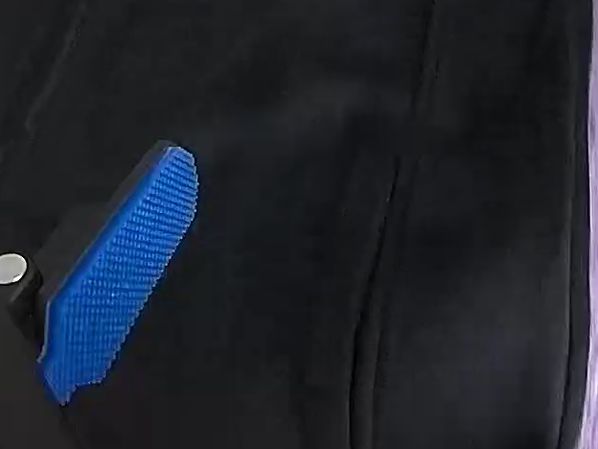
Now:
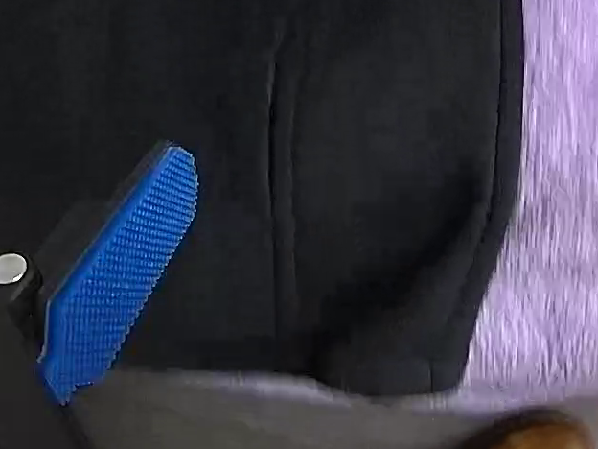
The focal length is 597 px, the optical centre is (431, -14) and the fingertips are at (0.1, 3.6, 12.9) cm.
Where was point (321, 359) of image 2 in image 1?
out of view
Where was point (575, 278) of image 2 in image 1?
out of view
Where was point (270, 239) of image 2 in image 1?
out of view
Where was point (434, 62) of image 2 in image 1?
[505, 337]
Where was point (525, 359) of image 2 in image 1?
out of view
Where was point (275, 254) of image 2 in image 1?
out of view
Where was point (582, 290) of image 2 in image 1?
out of view
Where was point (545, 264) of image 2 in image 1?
out of view
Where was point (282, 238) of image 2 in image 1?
out of view
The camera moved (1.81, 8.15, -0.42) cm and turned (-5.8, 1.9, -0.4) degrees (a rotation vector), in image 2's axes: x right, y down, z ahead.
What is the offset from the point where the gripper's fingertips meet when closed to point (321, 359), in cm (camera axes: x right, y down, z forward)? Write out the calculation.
Match in image 1: out of view, so can't triangulate
Estimated depth ≈ 17.1 cm
Right of the camera ≈ -3.7 cm
Down from the camera ≈ 12.7 cm
From the fingertips = (right, down, depth) − fingertips = (-3.7, 12.7, 17.1) − (0.1, 3.6, 12.9) = (-3.8, 9.1, 4.2) cm
Is that point where the fingertips would close? no
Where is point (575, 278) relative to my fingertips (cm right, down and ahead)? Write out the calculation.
Match in image 1: out of view, so can't triangulate
Estimated depth ≈ 17.1 cm
Right of the camera ≈ 4.6 cm
Down from the camera ≈ 9.4 cm
From the fingertips = (right, down, depth) − fingertips = (4.6, 9.4, 17.1) − (0.1, 3.6, 12.9) = (4.5, 5.8, 4.2) cm
Is that point where the fingertips would close? no
